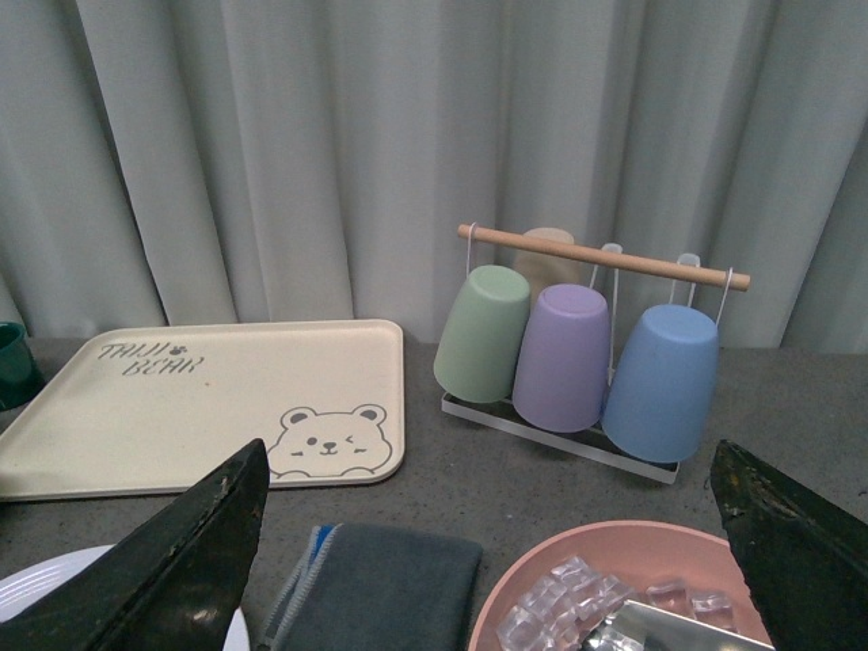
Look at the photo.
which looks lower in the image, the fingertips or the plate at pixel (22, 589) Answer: The plate at pixel (22, 589) is lower in the image.
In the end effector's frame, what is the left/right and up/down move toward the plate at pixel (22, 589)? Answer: 11.3 inches left and 10.4 inches down.
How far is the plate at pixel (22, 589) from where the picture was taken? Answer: It's about 14.3 inches away.
